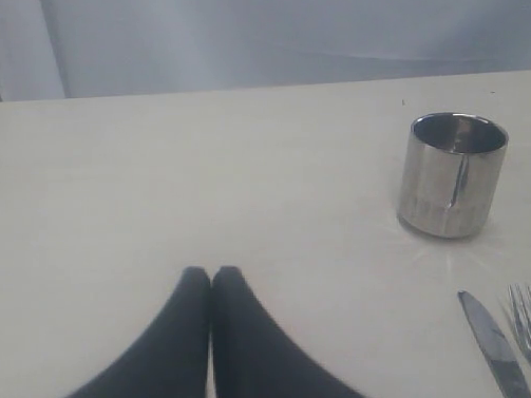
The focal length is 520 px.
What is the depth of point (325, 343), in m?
0.332
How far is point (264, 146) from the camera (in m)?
0.557
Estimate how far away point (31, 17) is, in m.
0.804
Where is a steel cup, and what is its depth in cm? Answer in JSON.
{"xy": [453, 172], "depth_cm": 37.6}
